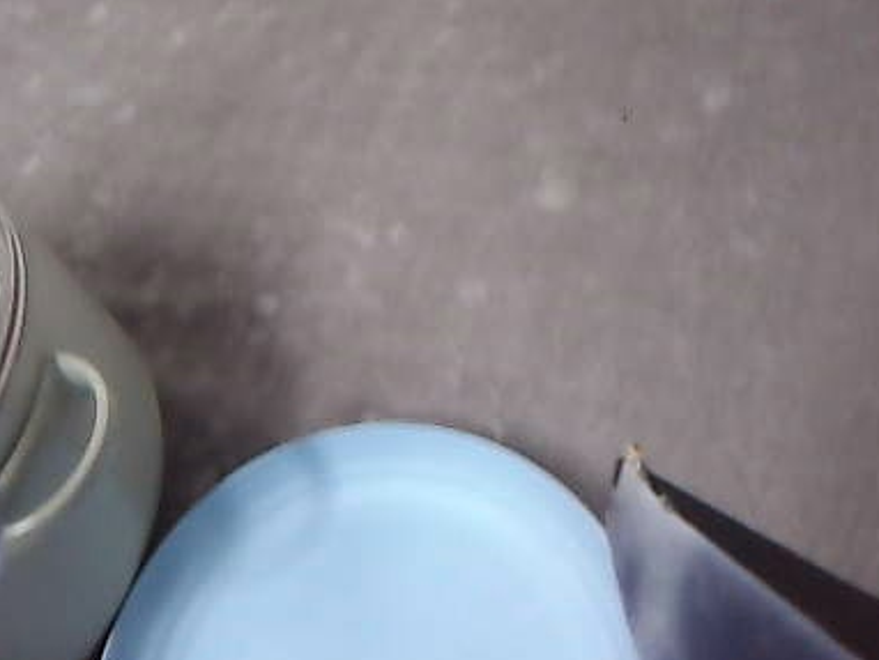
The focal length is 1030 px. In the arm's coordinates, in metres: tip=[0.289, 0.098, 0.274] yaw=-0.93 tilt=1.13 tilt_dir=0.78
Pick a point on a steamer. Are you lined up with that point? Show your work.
Steamer: pixel (70, 500)
Where the gripper would land, going straight down: below the image
Gap right in the image ≈ -0.112 m
Gap up in the image ≈ 0.095 m
Image right, in the arm's axes = (cos(yaw), sin(yaw)) = (cos(-0.93), sin(-0.93)) = (0.598, -0.802)
Image up, in the arm's axes = (-sin(yaw), cos(yaw)) = (0.802, 0.598)
Move = gap right · image right + gap up · image up = -0.112 · (0.598, -0.802) + 0.095 · (0.802, 0.598) = (0.009, 0.147) m
Target = tip + move = (0.289, 0.098) + (0.009, 0.147) = (0.298, 0.245) m
Distance to move = √(0.009² + 0.147²) = 0.147 m
Lined up (within 0.02 m)? 0.147 ≥ 0.02, so no
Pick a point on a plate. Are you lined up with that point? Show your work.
Plate: pixel (380, 635)
Where the gripper would land, going straight down: below the image
Gap right in the image ≈ -0.039 m
Gap up in the image ≈ 0.093 m
Image right, in the arm's axes = (cos(yaw), sin(yaw)) = (cos(-0.93), sin(-0.93)) = (0.598, -0.802)
Image up, in the arm's axes = (-sin(yaw), cos(yaw)) = (0.802, 0.598)
Move = gap right · image right + gap up · image up = -0.039 · (0.598, -0.802) + 0.093 · (0.802, 0.598) = (0.051, 0.087) m
Target = tip + move = (0.289, 0.098) + (0.051, 0.087) = (0.340, 0.185) m
Distance to move = √(0.051² + 0.087²) = 0.101 m
Lined up (within 0.02 m)? 0.101 ≥ 0.02, so no
